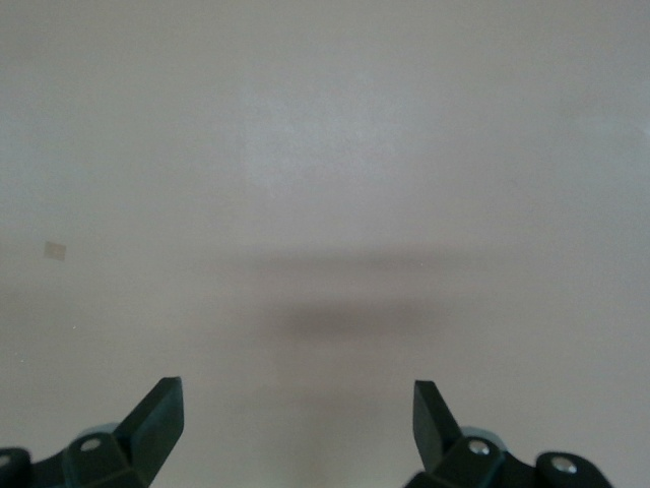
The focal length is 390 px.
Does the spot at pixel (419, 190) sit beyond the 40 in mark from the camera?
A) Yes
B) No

B

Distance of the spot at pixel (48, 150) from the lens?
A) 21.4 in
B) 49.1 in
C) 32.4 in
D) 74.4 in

A

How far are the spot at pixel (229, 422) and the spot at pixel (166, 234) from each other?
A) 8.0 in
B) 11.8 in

B

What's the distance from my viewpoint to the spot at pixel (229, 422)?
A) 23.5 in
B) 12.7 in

A

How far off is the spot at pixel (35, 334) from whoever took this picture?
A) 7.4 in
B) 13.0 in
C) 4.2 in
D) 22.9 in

D

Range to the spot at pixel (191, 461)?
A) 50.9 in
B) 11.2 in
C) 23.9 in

C

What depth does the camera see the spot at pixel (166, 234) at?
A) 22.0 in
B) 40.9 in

A

